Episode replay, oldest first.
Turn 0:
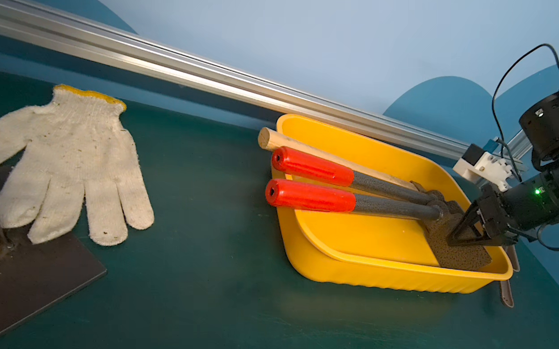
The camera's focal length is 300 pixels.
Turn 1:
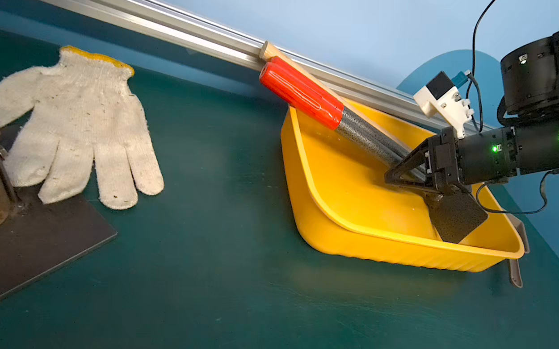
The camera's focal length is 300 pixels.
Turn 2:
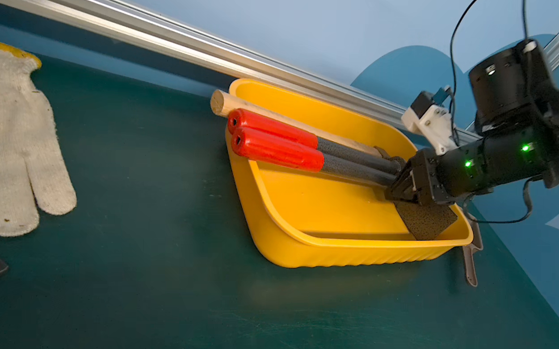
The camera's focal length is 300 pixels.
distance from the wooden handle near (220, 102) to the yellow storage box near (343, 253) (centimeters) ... 18.1
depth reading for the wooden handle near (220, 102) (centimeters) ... 29.4
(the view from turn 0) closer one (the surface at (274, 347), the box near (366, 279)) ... surface at (274, 347)
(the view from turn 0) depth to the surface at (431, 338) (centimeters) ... 33.2
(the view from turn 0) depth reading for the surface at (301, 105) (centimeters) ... 46.6
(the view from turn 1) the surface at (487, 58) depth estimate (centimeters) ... 54.1
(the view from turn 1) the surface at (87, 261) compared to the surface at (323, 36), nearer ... surface at (87, 261)
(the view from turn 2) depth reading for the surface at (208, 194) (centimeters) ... 33.2
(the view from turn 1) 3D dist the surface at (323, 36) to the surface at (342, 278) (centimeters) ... 33.4
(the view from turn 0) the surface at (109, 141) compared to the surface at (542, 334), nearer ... surface at (109, 141)
